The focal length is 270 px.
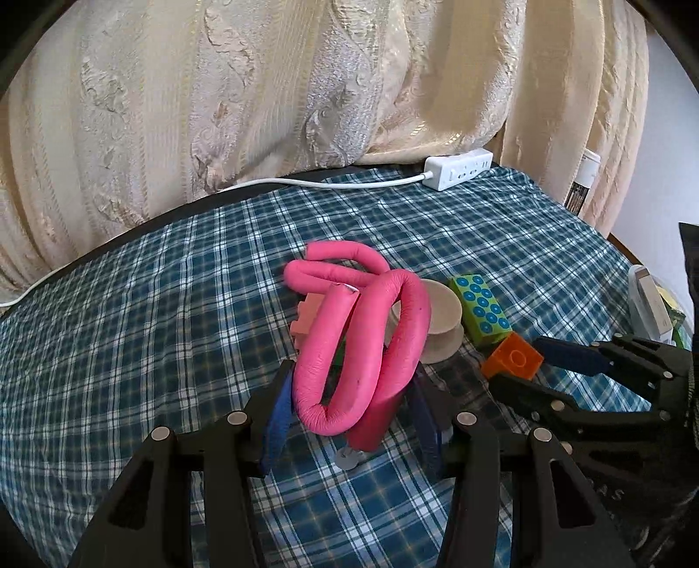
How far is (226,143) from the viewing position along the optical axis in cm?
28.5

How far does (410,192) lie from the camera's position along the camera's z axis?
1.105 feet

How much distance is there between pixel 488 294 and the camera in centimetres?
19.3

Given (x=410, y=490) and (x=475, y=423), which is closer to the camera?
(x=475, y=423)

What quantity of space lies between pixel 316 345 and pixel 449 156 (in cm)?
35.7

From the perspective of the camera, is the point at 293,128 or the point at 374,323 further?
the point at 293,128

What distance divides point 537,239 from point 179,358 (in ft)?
1.305

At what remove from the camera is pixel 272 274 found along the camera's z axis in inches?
9.01

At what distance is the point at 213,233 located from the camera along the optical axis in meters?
0.277

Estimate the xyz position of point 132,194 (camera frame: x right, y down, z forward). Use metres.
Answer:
(-0.310, -0.145, 0.268)

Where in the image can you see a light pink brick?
(307, 319)

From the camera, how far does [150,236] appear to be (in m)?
0.281

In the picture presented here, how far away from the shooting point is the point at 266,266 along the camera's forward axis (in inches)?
9.27

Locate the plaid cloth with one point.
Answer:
(152, 328)

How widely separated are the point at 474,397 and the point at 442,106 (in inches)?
15.85

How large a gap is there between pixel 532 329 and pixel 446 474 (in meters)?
0.174

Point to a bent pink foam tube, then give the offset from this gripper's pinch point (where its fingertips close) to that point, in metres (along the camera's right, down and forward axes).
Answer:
[362, 341], offset (0.005, -0.018, -0.030)

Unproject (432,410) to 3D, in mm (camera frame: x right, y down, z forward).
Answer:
(28, 38, 82)

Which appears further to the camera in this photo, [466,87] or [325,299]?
[466,87]

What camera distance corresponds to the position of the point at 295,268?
20.7cm
